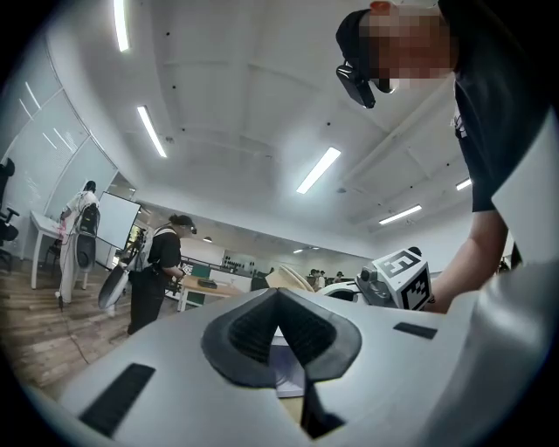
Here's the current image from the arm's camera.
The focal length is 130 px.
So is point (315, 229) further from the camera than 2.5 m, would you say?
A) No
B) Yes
B
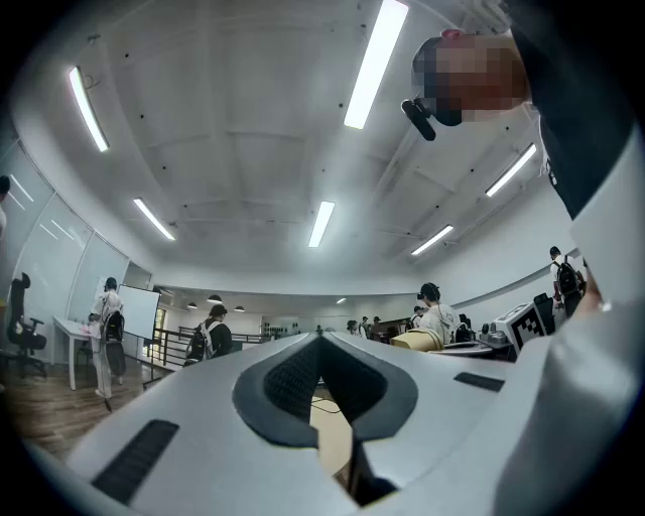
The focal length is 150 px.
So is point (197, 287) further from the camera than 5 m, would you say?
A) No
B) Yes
A
